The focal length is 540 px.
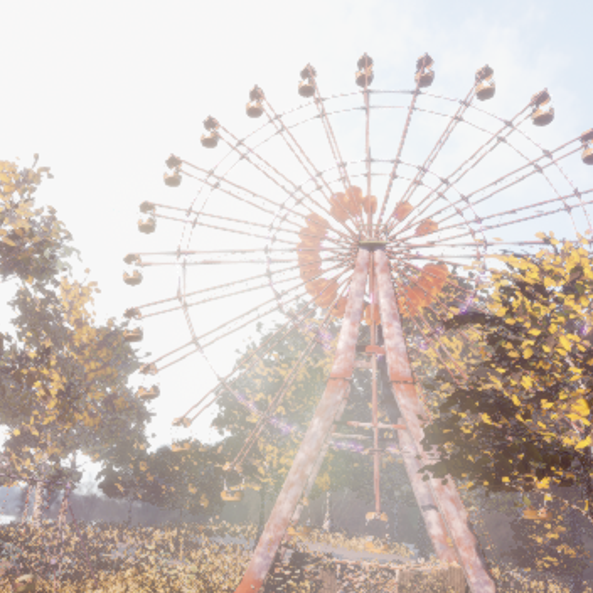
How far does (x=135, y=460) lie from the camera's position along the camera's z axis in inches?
2705

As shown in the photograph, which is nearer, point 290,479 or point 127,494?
point 290,479

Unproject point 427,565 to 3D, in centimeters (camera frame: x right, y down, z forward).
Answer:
(839, 1786, 3586)

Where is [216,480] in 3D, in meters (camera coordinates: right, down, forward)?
(-8.86, 20.27, 56.72)

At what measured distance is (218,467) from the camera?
5369 cm

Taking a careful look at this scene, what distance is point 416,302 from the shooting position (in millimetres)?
44182

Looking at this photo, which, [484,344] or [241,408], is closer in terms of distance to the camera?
[484,344]

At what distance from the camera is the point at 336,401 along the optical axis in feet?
126

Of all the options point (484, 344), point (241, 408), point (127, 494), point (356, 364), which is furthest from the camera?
point (127, 494)

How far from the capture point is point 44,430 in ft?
200

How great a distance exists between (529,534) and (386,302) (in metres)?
28.9

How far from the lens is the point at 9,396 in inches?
2190

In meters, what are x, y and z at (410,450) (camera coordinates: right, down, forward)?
(8.56, 12.19, 42.72)

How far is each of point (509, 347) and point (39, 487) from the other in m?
57.1

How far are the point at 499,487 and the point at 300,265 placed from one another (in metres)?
24.5

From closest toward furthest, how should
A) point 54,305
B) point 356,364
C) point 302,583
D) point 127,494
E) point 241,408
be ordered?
point 302,583 < point 356,364 < point 241,408 < point 127,494 < point 54,305

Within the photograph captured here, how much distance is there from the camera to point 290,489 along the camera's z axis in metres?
35.3

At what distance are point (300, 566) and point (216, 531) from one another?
3546cm

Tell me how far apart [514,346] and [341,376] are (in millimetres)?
12957

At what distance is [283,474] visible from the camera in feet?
152

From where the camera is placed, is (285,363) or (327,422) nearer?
(327,422)

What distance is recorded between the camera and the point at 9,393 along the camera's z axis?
51777 mm

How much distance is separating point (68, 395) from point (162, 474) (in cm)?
1809
